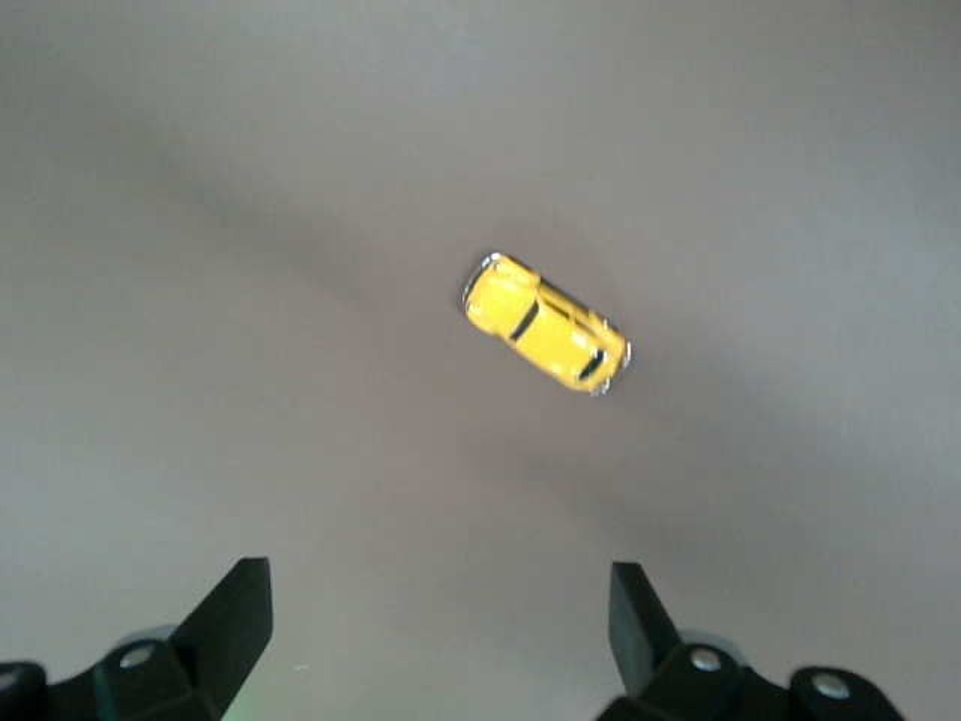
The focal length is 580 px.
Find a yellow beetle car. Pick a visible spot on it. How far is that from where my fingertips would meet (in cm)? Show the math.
Where the fingertips would meet: at (446, 574), depth ≈ 16.4 cm
Yellow beetle car: at (508, 301), depth ≈ 35.2 cm
Ahead = object depth − fingertip depth = 35.2 − 16.4 = 18.8 cm
Right of the fingertips ≈ 2.5 cm
Down from the fingertips ≈ -9.7 cm
Total distance = √(ahead² + right² + down²) = √(18.8² + 2.5² + (-9.7)²) = 21.3 cm
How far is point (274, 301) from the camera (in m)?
0.395
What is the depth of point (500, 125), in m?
0.345
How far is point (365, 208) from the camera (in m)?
0.369
